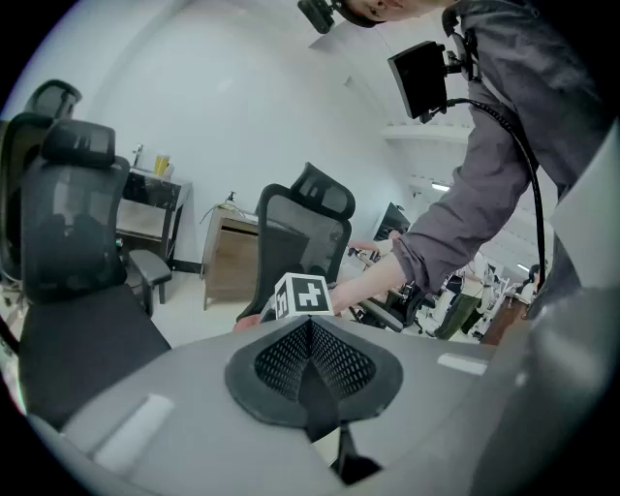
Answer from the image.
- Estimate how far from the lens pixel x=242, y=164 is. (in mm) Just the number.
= 1128
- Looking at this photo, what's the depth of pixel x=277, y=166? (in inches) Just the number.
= 51.6
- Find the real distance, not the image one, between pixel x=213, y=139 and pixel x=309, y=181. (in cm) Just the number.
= 106.5
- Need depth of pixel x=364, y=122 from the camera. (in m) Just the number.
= 1.743
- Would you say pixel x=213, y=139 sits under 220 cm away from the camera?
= yes
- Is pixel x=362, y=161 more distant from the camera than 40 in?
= yes
